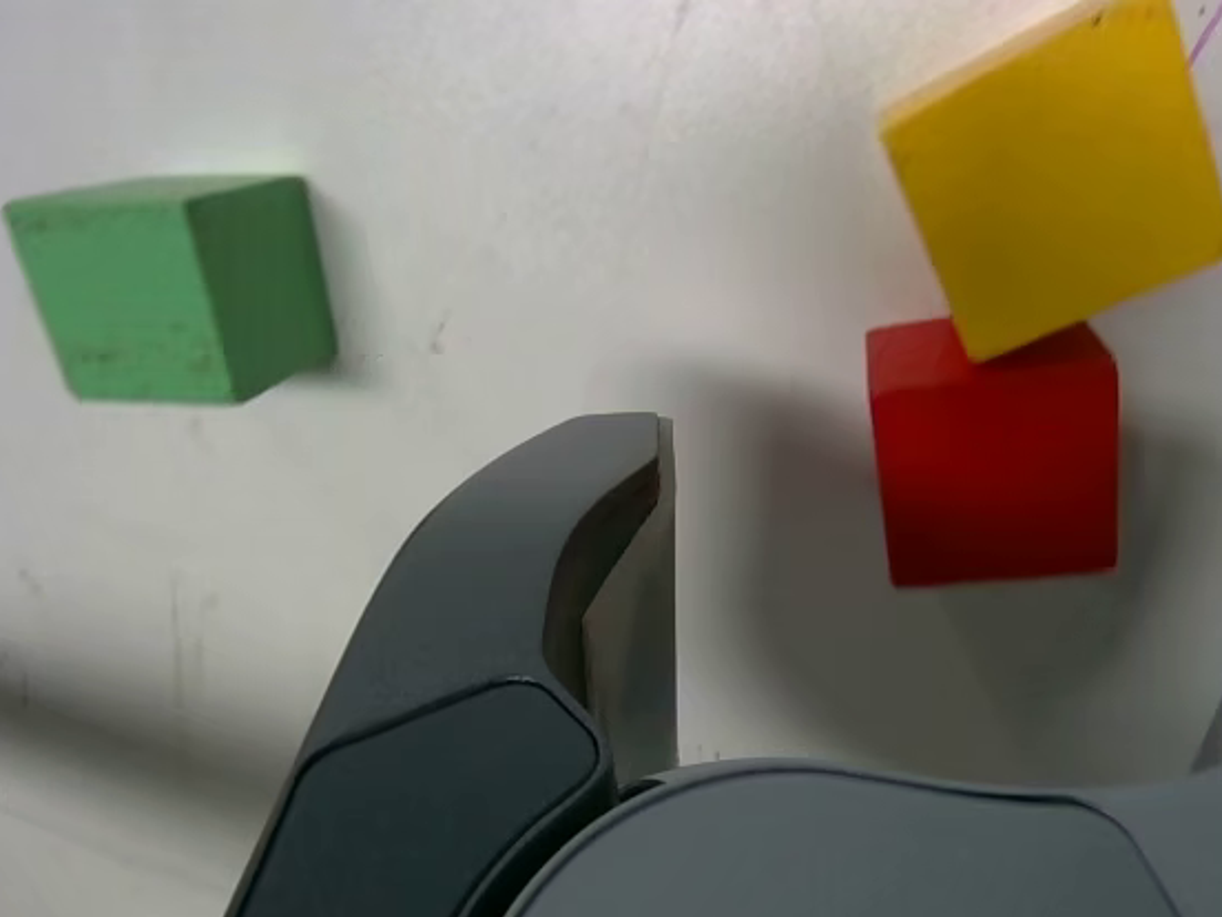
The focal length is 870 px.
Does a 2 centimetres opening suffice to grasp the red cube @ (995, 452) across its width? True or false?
false
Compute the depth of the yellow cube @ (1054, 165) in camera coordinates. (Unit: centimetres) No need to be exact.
Estimated at 13 centimetres.
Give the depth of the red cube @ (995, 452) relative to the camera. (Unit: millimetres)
146 millimetres from the camera.
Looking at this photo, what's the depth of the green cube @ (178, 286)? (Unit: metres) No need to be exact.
That's 0.17 metres.
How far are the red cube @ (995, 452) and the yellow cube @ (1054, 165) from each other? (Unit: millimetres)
They're about 45 millimetres apart.
